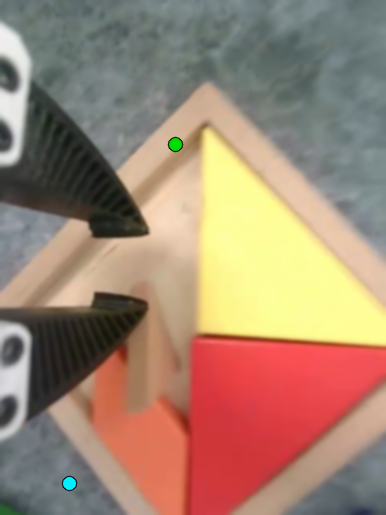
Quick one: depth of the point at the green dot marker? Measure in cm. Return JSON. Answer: {"estimate_cm": 13.1}
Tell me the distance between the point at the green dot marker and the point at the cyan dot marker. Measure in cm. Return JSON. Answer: {"estimate_cm": 13.5}
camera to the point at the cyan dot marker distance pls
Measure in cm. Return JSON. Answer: {"estimate_cm": 14.3}
